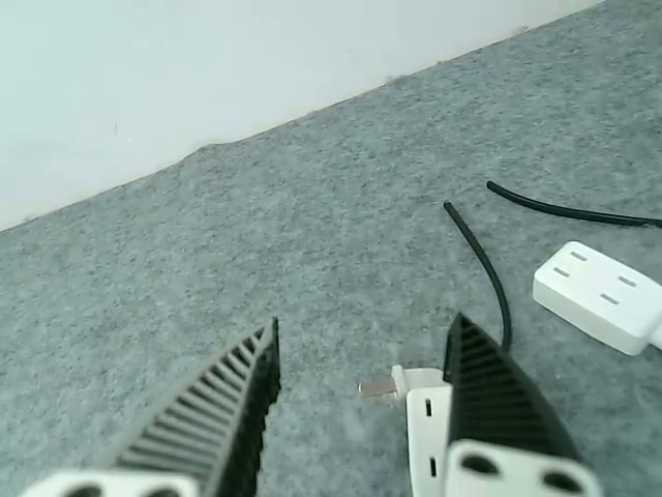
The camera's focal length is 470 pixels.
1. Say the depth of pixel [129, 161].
roughly 449 millimeters
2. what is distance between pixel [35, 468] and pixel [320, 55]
roughly 365 millimeters
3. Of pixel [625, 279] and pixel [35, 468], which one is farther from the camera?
pixel [35, 468]
